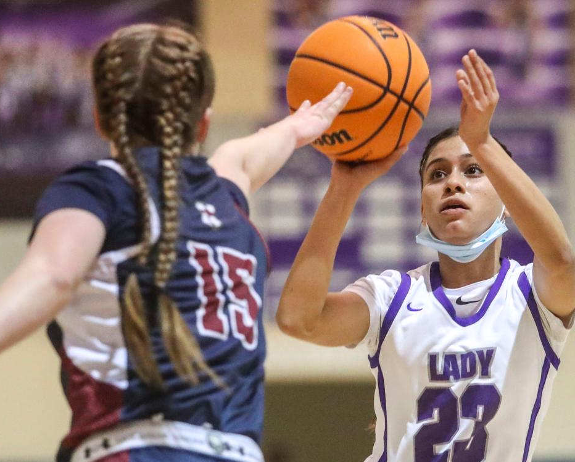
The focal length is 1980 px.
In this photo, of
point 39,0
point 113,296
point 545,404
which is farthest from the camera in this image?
point 39,0

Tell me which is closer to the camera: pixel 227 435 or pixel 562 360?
pixel 227 435

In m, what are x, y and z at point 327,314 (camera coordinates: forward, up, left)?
(6.26, -0.26, -0.13)

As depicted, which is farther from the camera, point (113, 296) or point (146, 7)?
point (146, 7)

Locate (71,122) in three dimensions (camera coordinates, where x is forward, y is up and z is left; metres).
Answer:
(17.94, 0.98, 1.96)

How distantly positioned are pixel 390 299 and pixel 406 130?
60 cm

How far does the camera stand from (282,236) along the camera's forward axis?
1805 centimetres

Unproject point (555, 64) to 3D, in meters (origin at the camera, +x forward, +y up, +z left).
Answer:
(18.64, 1.57, -2.53)

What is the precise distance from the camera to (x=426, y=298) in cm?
631

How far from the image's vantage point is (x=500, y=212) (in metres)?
6.30

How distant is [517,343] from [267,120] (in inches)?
489

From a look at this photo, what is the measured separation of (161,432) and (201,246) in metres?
0.45

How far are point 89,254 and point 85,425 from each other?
0.39 m

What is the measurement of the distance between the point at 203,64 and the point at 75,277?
0.80m

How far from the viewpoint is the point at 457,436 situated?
5848 millimetres

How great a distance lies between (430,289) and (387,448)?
22.5 inches

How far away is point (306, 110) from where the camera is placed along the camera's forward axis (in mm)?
5648

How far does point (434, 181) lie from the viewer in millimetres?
6433

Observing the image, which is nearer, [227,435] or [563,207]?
[227,435]

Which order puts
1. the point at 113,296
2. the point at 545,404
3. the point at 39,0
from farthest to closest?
the point at 39,0 > the point at 545,404 > the point at 113,296

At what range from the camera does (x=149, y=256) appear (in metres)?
4.29

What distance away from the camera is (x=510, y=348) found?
5969mm

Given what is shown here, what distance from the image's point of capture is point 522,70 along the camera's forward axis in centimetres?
1840
